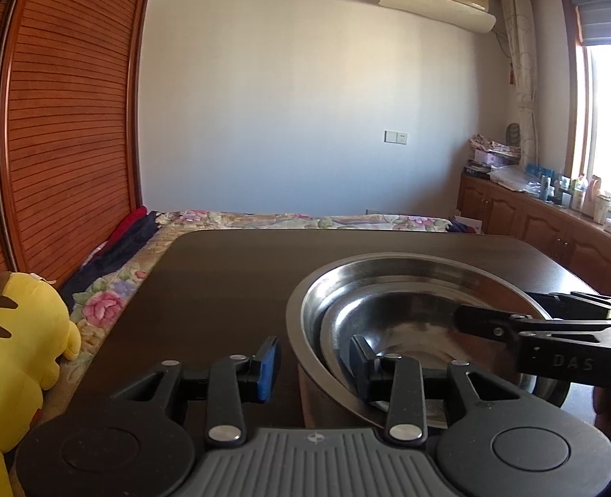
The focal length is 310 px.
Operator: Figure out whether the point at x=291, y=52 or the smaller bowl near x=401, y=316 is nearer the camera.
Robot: smaller bowl near x=401, y=316
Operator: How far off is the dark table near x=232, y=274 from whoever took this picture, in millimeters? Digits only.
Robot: 354
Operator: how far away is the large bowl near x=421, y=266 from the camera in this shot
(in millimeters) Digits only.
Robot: 212
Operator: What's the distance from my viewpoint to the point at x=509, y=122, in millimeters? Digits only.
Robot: 1907
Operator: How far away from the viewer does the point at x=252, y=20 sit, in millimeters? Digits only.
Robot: 1652
